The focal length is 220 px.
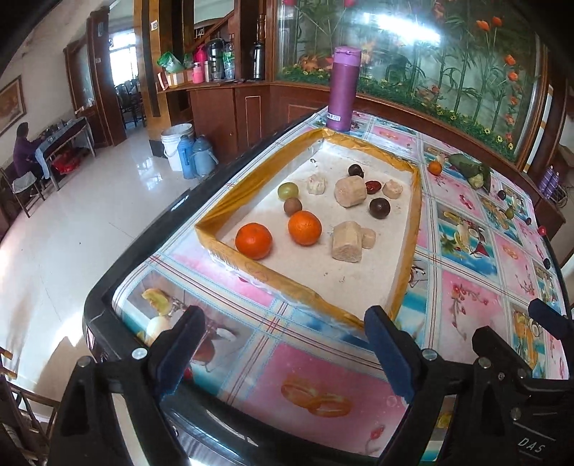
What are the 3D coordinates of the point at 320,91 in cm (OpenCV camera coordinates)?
(22.5, -93.3, 107.4)

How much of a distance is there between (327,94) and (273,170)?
1179 mm

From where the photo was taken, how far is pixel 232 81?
117.5 centimetres

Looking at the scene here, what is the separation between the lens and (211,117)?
1332 millimetres

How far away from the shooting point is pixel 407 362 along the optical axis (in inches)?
2.43

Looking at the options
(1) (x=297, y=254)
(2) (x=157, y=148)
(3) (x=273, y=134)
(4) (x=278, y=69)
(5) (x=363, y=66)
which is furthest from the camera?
(2) (x=157, y=148)

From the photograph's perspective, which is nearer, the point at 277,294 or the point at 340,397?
the point at 340,397

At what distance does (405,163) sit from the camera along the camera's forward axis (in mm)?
301

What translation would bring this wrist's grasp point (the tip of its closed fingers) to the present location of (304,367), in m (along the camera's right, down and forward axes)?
(0.015, 0.055, 0.015)

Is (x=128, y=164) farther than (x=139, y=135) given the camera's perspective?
No

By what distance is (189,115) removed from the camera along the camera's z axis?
169.1cm

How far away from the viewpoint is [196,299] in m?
0.179

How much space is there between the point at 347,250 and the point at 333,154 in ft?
0.741

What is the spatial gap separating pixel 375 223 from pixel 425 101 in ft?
4.150

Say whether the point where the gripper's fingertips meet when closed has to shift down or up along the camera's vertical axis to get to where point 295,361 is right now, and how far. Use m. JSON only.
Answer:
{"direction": "down", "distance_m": 0.051}

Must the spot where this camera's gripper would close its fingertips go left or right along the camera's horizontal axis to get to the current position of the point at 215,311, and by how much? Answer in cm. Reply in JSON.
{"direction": "left", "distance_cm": 5.6}

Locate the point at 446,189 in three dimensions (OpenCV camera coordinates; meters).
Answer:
(0.318, -0.113, 0.334)

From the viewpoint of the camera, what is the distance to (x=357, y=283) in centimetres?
19.9

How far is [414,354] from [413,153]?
0.516 metres

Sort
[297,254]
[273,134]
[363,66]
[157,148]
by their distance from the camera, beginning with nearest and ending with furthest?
[297,254], [273,134], [363,66], [157,148]

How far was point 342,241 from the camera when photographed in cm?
20.0

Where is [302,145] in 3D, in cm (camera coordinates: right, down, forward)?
(2.9, -15.5, 31.0)

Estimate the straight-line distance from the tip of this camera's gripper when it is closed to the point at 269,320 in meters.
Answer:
0.050

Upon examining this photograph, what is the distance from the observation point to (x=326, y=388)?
0.442ft

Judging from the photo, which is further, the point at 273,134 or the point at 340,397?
the point at 273,134

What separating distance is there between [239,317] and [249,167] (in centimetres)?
23.4

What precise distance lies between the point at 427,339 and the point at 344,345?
0.085 metres
